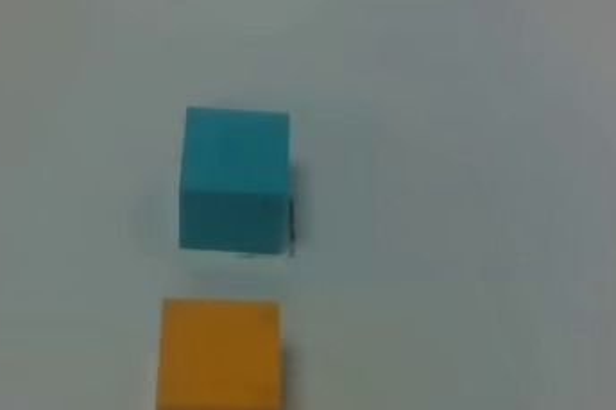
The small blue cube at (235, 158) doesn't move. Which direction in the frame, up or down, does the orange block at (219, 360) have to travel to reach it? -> up
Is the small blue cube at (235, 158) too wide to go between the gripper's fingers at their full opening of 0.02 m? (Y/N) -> Y
